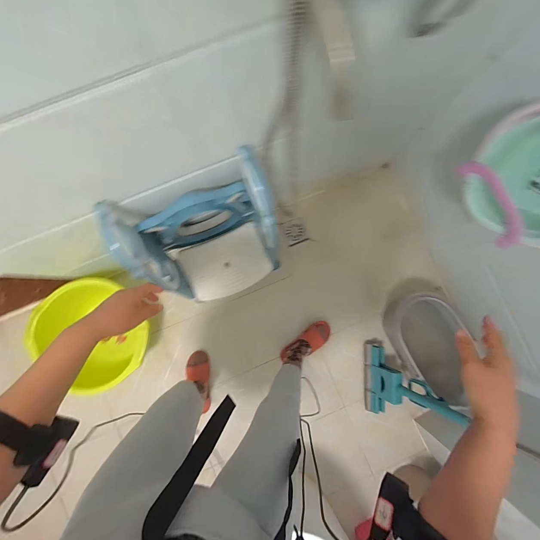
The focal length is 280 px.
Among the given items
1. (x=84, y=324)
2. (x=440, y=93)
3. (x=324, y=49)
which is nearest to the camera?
(x=84, y=324)

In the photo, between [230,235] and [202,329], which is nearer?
[230,235]

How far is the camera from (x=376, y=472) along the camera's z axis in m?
1.092

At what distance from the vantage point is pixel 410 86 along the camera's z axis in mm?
888

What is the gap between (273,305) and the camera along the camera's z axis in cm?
117.4

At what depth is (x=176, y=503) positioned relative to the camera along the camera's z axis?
0.326 m

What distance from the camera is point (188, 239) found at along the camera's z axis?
92.4 centimetres

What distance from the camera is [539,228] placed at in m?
0.647

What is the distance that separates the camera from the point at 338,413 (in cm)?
112.1

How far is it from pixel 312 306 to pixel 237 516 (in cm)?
83.3

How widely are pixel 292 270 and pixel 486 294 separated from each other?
0.698m

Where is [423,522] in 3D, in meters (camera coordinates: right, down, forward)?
(0.170, 0.280, 0.305)

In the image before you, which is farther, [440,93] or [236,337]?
[236,337]

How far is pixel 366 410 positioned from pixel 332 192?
898 mm

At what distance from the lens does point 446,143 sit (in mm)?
865

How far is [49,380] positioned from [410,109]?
1145mm

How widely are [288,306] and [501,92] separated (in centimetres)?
92.5

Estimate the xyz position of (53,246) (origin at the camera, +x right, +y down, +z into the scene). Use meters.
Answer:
(-0.868, -0.094, 1.108)

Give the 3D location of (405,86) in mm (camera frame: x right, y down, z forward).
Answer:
(441, -599, 901)

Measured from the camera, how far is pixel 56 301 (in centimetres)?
95.9

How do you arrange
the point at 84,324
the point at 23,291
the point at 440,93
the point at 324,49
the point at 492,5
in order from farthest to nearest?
the point at 23,291 > the point at 324,49 > the point at 440,93 > the point at 492,5 > the point at 84,324

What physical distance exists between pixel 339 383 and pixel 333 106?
1.095m

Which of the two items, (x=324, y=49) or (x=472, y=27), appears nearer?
(x=472, y=27)
